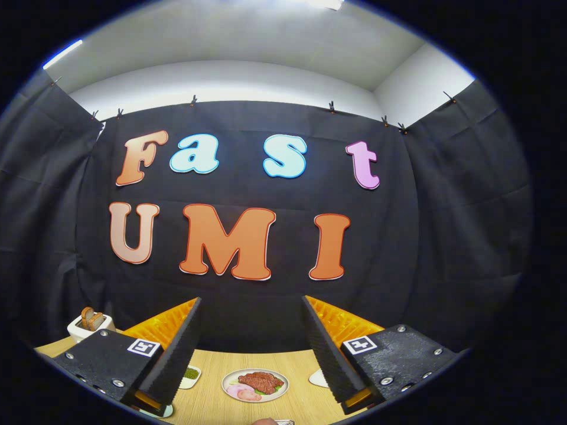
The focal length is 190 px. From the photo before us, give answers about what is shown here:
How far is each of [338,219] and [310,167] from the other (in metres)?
0.28

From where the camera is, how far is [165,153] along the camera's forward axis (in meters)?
0.73

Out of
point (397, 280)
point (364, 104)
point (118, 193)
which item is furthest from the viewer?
point (364, 104)

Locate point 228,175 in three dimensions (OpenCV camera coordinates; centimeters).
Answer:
(-22.2, -17.8, 75.6)

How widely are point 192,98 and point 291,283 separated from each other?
1.23 meters

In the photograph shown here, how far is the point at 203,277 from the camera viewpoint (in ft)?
2.25

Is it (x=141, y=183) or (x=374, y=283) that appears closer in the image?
(x=141, y=183)

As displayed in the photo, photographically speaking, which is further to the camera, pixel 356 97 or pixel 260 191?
pixel 356 97

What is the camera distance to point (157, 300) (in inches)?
25.22

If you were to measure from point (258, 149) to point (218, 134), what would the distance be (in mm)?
206

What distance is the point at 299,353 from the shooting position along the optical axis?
1.990ft

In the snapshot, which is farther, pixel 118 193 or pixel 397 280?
pixel 397 280

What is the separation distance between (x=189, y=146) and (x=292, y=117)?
52.6 centimetres

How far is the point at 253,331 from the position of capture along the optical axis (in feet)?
2.24

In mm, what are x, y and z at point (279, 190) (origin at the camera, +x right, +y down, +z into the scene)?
(-16, -103, 779)

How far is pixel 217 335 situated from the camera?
2.136 feet

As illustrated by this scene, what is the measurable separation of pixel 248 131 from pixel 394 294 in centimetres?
118.0

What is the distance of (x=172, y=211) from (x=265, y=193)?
39.5cm

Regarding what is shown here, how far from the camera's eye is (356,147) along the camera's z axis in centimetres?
88.2

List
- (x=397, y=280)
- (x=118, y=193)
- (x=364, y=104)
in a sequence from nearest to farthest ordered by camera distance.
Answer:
1. (x=118, y=193)
2. (x=397, y=280)
3. (x=364, y=104)

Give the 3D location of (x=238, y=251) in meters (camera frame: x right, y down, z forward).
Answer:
(-0.172, 0.172, 0.720)

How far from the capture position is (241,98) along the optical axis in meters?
0.89

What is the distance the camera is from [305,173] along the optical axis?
81.0cm
